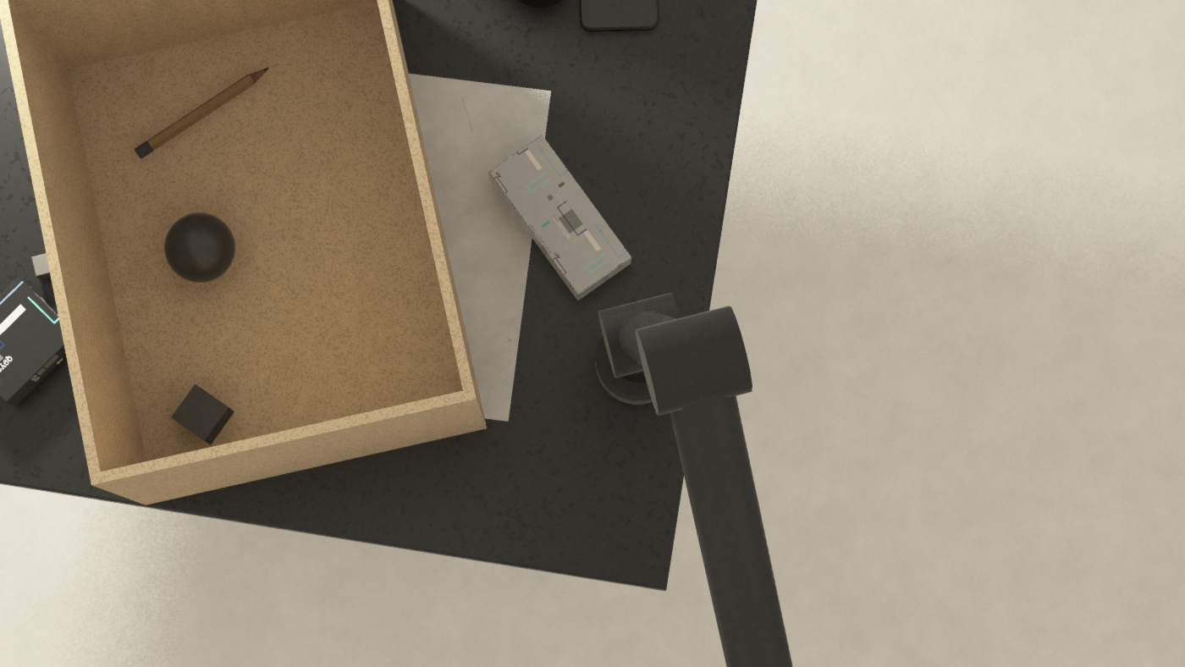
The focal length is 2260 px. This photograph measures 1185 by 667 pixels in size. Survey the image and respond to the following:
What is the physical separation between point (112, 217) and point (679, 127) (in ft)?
1.648

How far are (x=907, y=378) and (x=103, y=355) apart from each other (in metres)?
1.183

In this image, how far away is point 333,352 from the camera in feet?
6.433

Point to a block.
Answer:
(202, 414)

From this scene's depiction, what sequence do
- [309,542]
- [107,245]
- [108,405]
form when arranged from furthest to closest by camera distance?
[309,542], [107,245], [108,405]

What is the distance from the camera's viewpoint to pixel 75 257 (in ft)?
5.990

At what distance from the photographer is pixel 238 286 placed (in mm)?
1969

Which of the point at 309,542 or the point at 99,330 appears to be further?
the point at 309,542

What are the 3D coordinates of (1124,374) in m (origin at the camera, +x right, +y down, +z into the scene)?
(0.644, 0.050, 2.744)

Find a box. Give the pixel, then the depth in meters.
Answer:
[26, 341], 1.932 meters

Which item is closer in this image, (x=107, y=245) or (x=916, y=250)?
(x=107, y=245)

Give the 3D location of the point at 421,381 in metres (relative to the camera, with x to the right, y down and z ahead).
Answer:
(-0.147, 0.041, 1.958)

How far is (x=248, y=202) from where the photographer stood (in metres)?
1.979

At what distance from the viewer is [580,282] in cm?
194.1

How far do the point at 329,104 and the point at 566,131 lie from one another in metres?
0.210

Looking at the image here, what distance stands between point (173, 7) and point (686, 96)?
0.451 meters

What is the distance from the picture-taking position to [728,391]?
1382 millimetres

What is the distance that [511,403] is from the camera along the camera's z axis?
1959mm

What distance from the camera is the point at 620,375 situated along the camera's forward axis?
1.786 m
